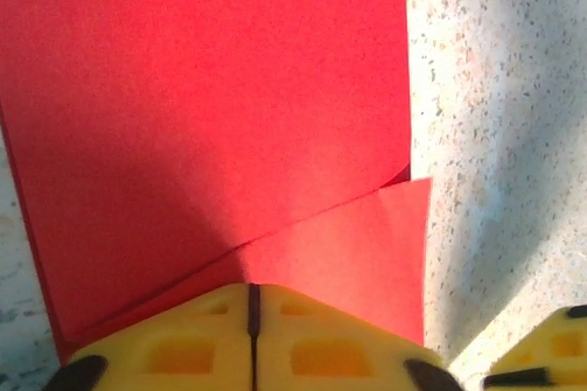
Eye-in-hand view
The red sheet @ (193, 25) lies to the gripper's left.
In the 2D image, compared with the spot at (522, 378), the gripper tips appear higher.
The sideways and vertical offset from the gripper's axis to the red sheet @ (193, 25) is 1.1 cm to the left and 5.5 cm up.
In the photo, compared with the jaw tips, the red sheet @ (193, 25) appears higher.
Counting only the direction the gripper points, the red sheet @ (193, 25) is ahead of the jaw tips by 1 centimetre.
